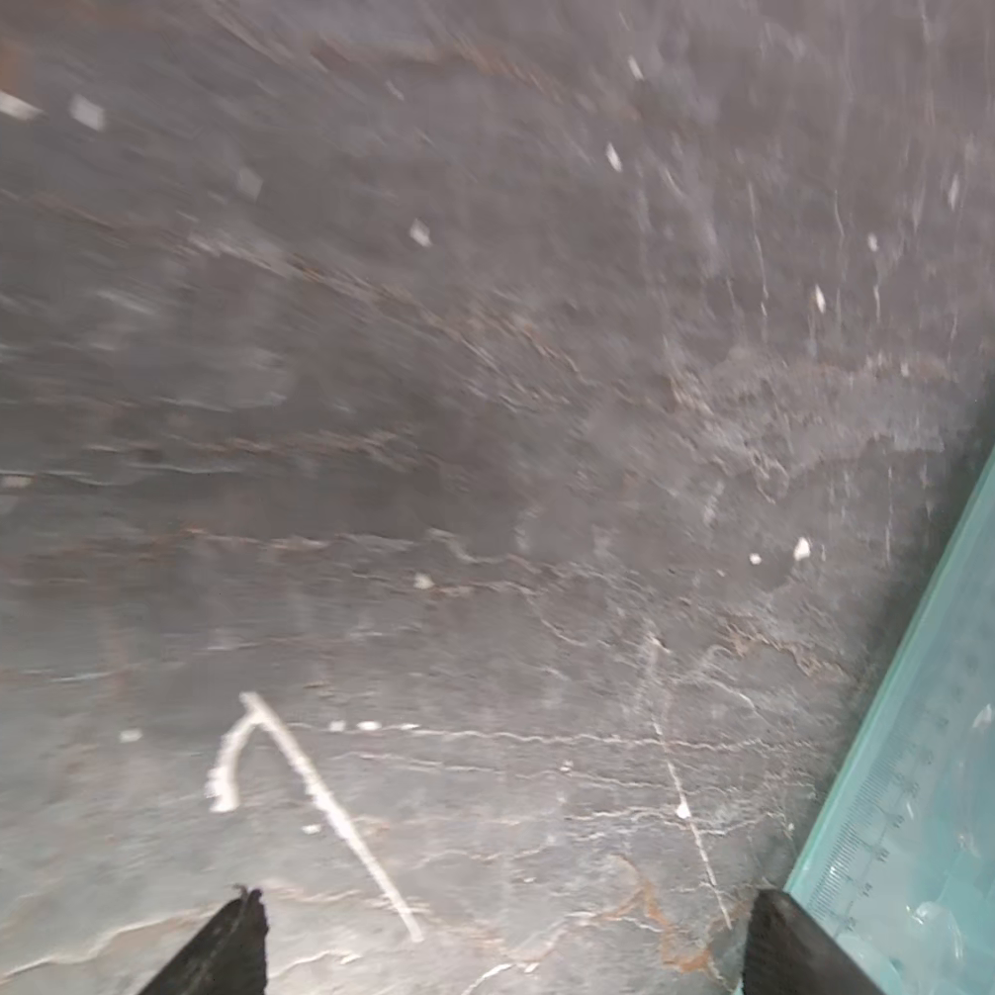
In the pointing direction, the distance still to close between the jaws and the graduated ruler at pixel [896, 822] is 8.8 centimeters.
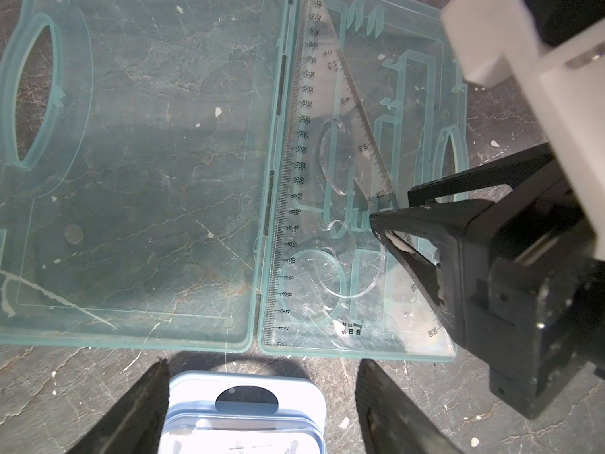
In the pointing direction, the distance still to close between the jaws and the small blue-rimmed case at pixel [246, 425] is 2.6 centimeters.
